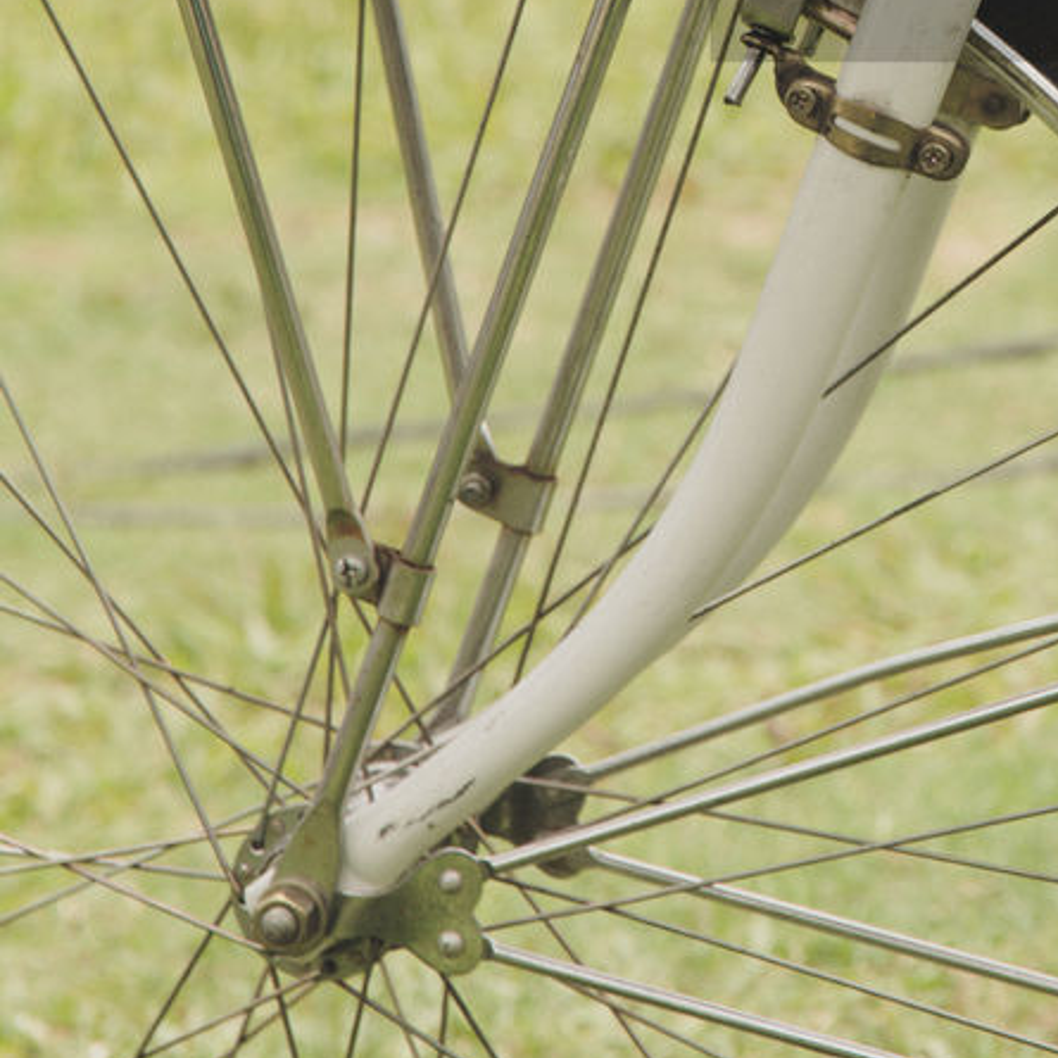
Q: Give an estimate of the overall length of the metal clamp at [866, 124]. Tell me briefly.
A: The maximum extent of the metal clamp at [866, 124] is roughly 0.06 meters.
